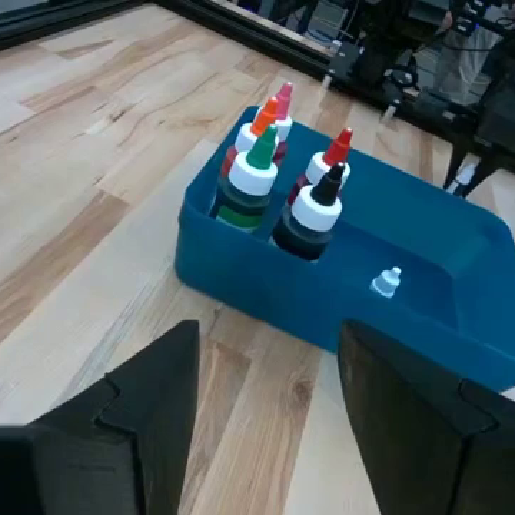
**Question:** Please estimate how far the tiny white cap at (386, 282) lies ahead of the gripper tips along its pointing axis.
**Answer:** About 21.2 cm.

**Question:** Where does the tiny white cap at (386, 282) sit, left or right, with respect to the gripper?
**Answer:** Right, I think.

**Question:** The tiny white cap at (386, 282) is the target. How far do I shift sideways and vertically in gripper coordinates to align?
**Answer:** Move 10.1 cm right and 7.2 cm down.

